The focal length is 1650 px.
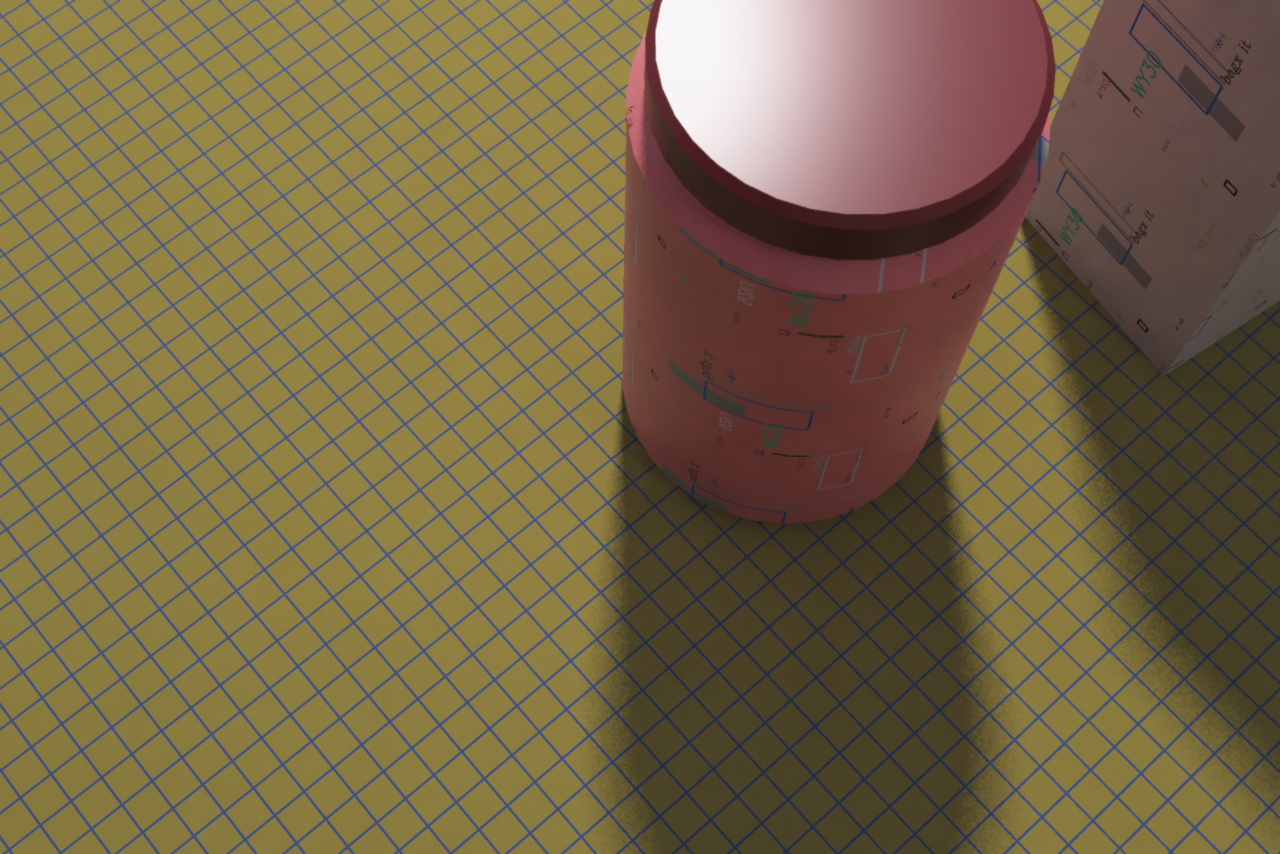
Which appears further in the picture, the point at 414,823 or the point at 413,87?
the point at 413,87

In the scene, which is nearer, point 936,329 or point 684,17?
point 684,17

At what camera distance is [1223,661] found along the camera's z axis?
41.9cm

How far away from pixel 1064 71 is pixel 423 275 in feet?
0.66

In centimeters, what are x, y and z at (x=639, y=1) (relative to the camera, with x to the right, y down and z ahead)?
(0.0, -12.9, 50.0)

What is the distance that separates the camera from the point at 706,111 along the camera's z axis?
30.5 centimetres

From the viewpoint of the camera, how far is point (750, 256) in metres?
0.31

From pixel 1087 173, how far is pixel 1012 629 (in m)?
0.12

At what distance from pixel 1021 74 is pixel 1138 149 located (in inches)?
4.30

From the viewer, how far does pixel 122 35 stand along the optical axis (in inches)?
19.36

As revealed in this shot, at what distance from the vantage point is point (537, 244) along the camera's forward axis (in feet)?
1.52

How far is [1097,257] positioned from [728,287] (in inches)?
6.51

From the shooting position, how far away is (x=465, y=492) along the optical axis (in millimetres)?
434

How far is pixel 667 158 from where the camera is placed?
31.4cm

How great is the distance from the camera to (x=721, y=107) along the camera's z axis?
1.003 feet

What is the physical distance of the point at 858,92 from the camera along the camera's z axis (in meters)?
0.31

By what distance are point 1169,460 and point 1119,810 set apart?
96 millimetres

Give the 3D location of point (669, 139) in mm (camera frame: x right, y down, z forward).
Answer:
(6, -54, 308)

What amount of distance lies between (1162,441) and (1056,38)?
133mm

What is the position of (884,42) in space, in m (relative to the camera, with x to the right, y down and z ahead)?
(0.046, -0.073, 0.312)

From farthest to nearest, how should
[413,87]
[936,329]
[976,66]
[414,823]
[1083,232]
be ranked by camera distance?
[413,87] → [1083,232] → [414,823] → [936,329] → [976,66]

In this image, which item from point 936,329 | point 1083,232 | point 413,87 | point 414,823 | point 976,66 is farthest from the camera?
point 413,87
